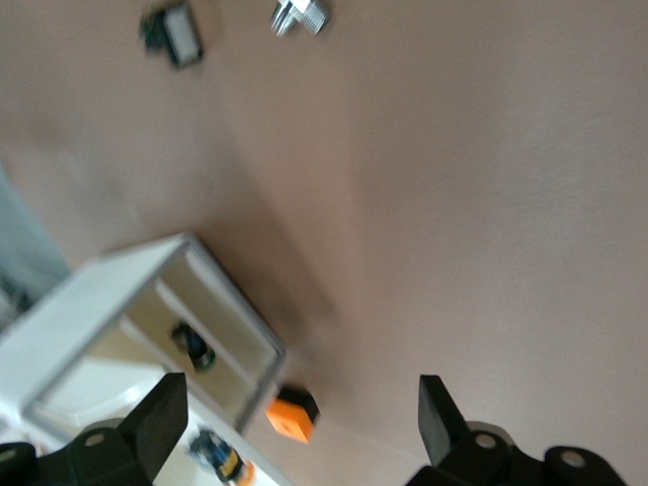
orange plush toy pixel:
not in view
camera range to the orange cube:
77.4 centimetres
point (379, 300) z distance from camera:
50.1 centimetres
